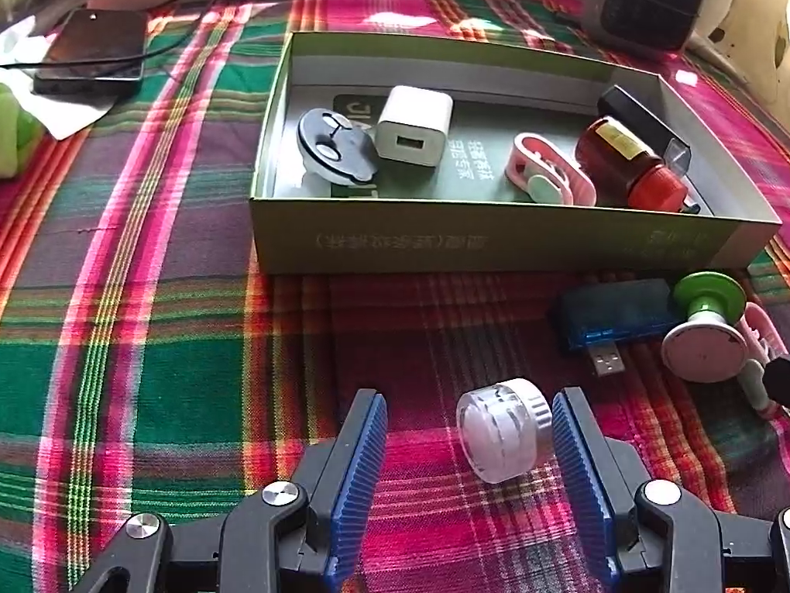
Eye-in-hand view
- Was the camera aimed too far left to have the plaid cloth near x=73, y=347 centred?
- No.
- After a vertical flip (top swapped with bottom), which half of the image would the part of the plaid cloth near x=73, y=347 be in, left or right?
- Left.
